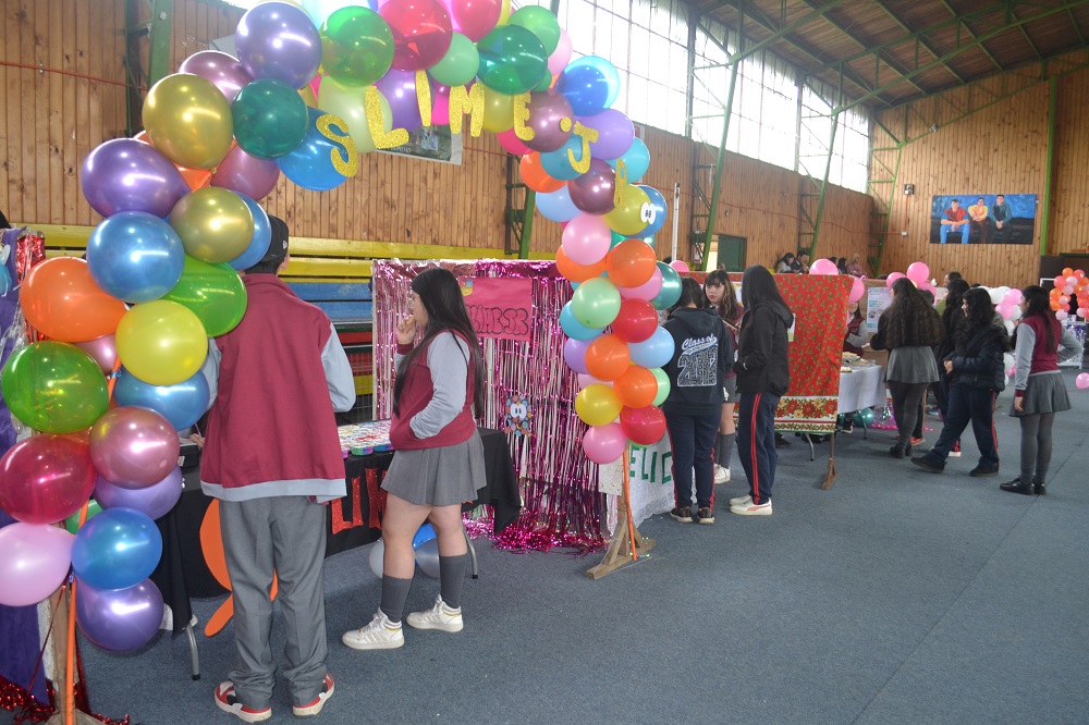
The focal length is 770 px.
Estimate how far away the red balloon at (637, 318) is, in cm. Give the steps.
Edges: (611, 324), (658, 324)
Real size ≈ 21.0 cm
Apparent size = 658 - 611 = 47 px
Depth = focal length × real size / apparent size = 770 × 21.0 / 47 = 344.0 cm
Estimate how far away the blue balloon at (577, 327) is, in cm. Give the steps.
Edges: (563, 306), (599, 336)
Real size ≈ 20.8 cm
Apparent size = √((599 - 563)² + (336 - 306)²) = 47 px
Depth = focal length × real size / apparent size = 770 × 20.8 / 47 = 340.8 cm
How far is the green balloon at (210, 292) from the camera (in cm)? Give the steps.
Edges: (184, 262), (244, 313)
Real size ≈ 19.8 cm
Apparent size = √((244 - 184)² + (313 - 262)²) = 79 px
Depth = focal length × real size / apparent size = 770 × 19.8 / 79 = 193.0 cm
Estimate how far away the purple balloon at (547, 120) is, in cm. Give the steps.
Edges: (549, 88), (549, 152)
Real size ≈ 22.6 cm
Apparent size = 152 - 88 = 64 px
Depth = focal length × real size / apparent size = 770 × 22.6 / 64 = 271.9 cm
